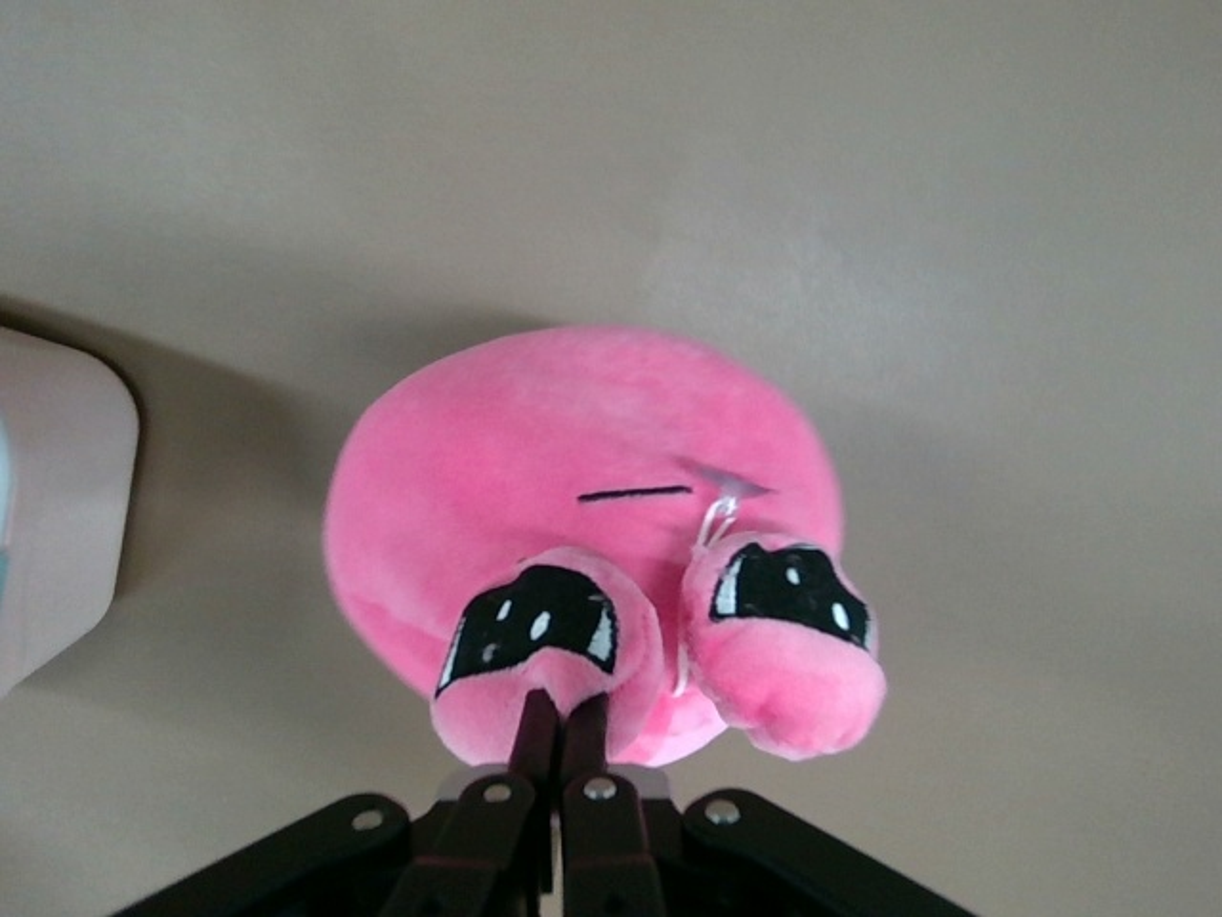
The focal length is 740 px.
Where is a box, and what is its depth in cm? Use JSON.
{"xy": [60, 516], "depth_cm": 38.4}
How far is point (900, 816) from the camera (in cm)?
51.2
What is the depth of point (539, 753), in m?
0.13
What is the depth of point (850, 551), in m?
0.47
